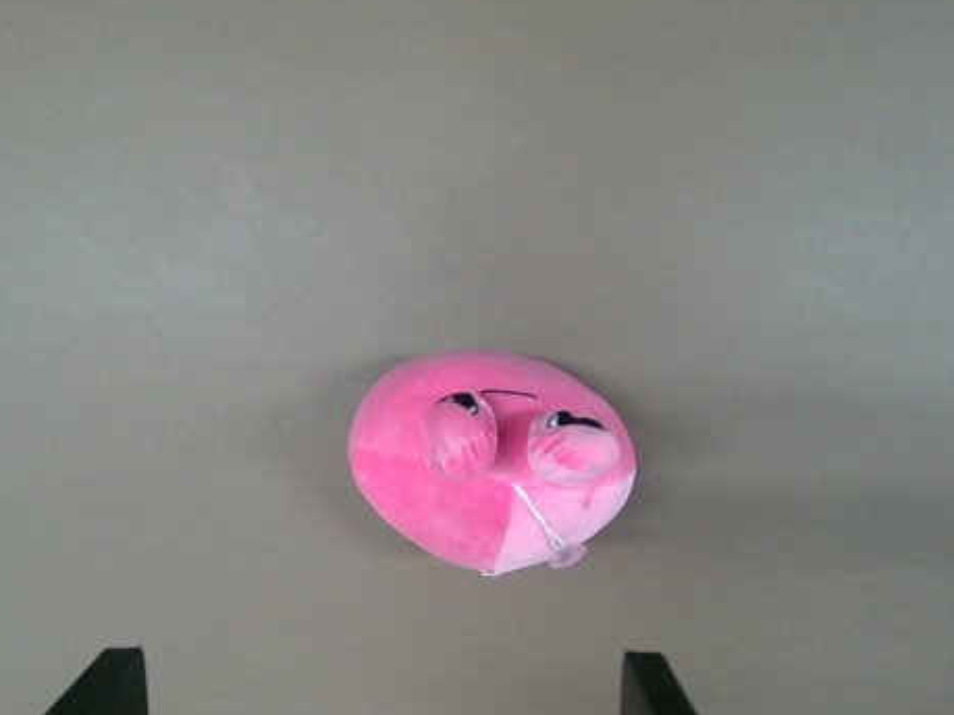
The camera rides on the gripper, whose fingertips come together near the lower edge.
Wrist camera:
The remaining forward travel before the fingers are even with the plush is 277 millimetres.
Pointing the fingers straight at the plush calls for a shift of 41 millimetres right and 4 millimetres up.
